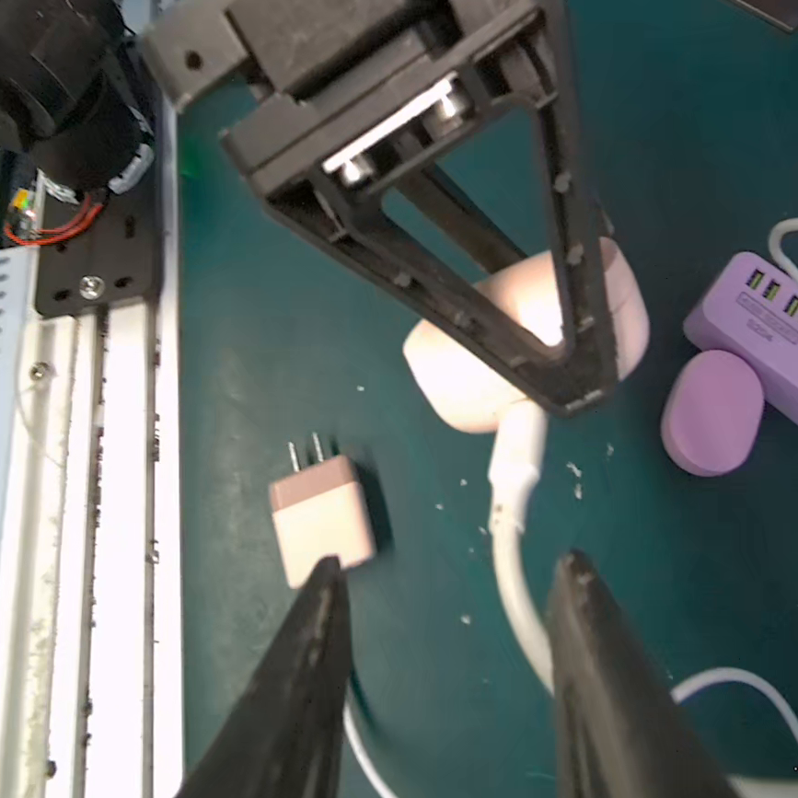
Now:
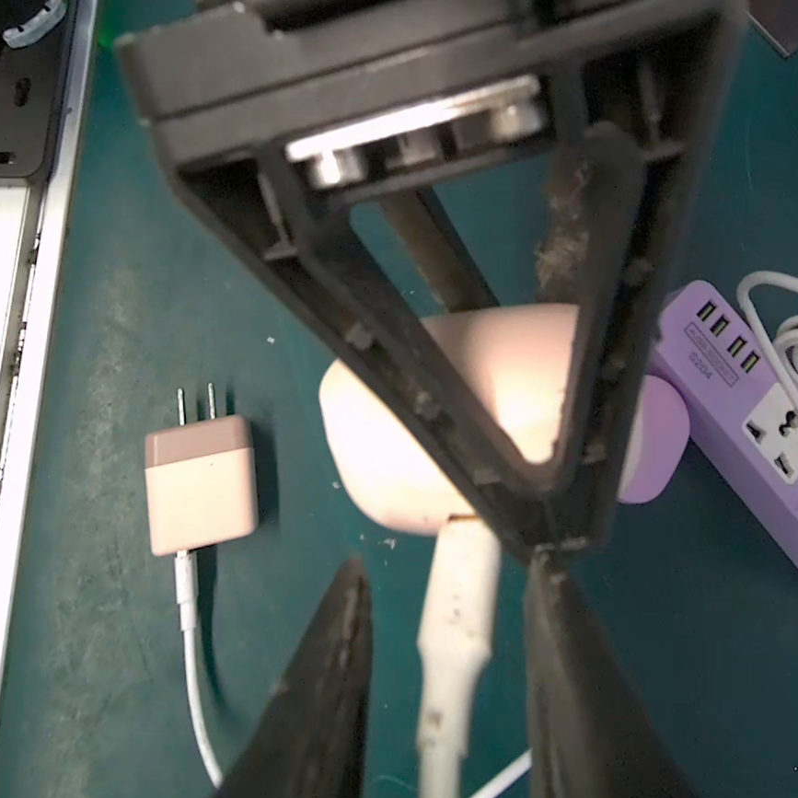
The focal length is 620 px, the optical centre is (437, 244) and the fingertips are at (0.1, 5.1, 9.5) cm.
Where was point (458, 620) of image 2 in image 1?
[516, 456]
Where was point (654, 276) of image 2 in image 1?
[576, 181]
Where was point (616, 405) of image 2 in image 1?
[590, 283]
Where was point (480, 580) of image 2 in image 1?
[530, 431]
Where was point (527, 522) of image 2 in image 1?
[557, 389]
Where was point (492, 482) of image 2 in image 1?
[522, 362]
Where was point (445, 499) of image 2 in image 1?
[501, 395]
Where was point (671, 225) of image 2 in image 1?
[568, 144]
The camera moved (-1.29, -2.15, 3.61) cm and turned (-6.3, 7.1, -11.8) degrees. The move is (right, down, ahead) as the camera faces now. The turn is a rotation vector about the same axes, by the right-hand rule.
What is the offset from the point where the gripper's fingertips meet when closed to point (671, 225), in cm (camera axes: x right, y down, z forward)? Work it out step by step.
Match in image 1: (568, 144)
Lens distortion: small
Corrected for the turn = (568, 144) rotated by (6.3, -7.1, 11.8) degrees = (516, 97)
Parallax in x = 516 - 671 = -155 px
Pixels from centre = 516 - 437 = 79 px
Depth = (focal length * move right - pixels from centre * move ahead) / parallax = (620 * (-1.29) - 79 * 3.61) / (-155) = (-799.8 - 285.19) / (-155) = -1084.99 / (-155) = 7.0 cm
Right of the camera = (x - centre x) * depth / focal length = (671 - 437) * 7.0 / 620 = 2.6 cm
Down from the camera = (y - centre y) * depth / focal length = (225 - 244) * 7.0 / 620 = -0.2 cm
Offset = (right, down, depth) - fingertips = (2.6, -0.2, 7.0) - (0.1, 5.1, 9.5) = (2.5, -5.3, -2.5) cm
Between the fingers? no
